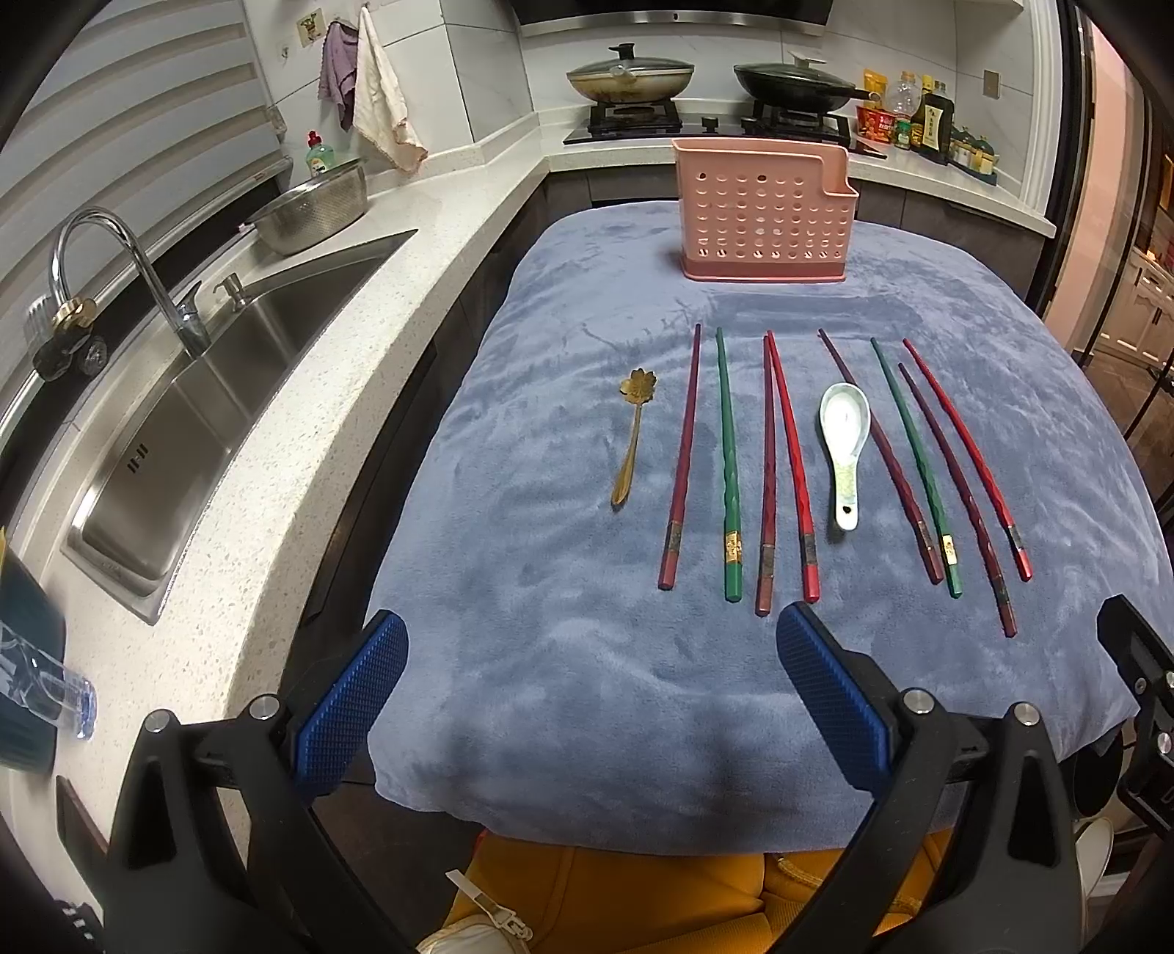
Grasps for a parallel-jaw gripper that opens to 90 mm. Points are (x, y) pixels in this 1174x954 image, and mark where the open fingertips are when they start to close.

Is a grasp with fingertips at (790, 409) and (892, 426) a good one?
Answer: Yes

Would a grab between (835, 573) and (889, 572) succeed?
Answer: No

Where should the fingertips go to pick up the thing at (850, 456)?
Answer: [[820, 478], [868, 479]]

